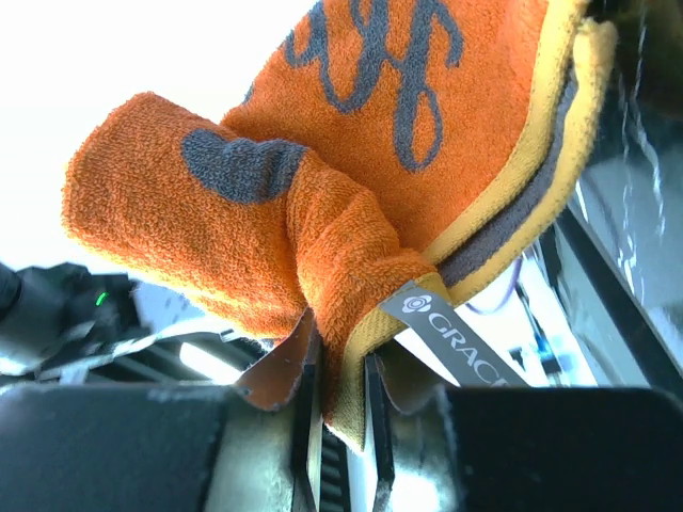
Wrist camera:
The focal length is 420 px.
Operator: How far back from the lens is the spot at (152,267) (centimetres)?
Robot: Somewhere near 13.4 centimetres.
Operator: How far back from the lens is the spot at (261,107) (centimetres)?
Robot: Somewhere near 14.5 centimetres.
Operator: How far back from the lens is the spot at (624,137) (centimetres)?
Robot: Somewhere near 9.7 centimetres.
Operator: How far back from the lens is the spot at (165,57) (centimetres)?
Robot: Somewhere near 52.4 centimetres.
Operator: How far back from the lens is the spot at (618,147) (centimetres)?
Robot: Somewhere near 10.3 centimetres.
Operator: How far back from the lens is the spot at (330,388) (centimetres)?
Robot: Somewhere near 10.5 centimetres.
